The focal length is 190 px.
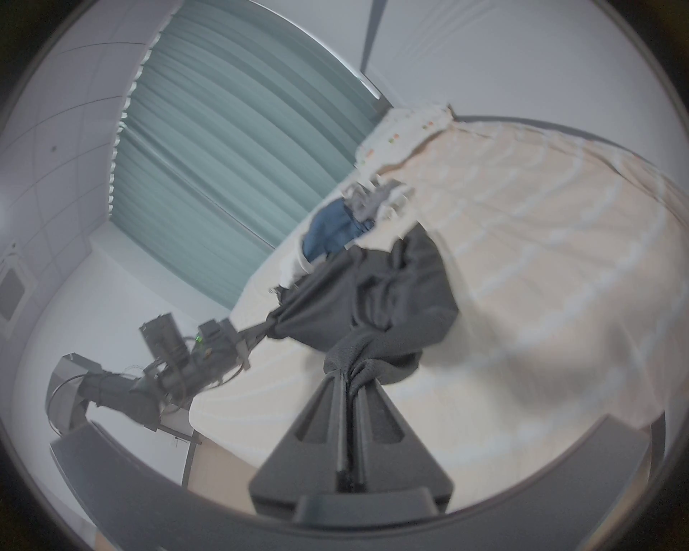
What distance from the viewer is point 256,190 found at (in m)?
1.578

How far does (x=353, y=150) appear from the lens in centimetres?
136.7

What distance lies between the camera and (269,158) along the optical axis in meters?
1.392

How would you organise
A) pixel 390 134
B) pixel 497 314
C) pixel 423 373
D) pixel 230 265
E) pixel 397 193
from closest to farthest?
1. pixel 497 314
2. pixel 423 373
3. pixel 397 193
4. pixel 390 134
5. pixel 230 265

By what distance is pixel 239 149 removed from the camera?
1.307 meters

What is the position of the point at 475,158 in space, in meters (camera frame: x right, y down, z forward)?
(0.290, -0.257, 0.313)

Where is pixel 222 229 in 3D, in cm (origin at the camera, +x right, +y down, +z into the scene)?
(-137.3, -51.7, 183.9)

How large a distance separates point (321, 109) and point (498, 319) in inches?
67.00

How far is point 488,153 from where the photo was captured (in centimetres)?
28.7

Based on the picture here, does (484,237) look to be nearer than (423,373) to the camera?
No

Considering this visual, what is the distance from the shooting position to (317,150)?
1.369m

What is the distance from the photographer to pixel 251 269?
7.324ft

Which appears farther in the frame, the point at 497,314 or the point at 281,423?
the point at 281,423

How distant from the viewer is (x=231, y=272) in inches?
89.63

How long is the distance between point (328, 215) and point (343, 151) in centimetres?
125.8

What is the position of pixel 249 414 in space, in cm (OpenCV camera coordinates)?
(-25.2, 36.9, 39.1)

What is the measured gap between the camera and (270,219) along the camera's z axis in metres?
1.788

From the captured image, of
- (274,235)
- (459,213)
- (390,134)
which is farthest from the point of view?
(274,235)

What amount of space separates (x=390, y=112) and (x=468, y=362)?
4.155 ft

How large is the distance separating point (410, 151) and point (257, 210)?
1.624 metres

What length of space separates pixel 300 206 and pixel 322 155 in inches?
20.55

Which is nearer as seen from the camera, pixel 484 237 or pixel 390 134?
pixel 484 237

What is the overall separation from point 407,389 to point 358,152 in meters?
1.167
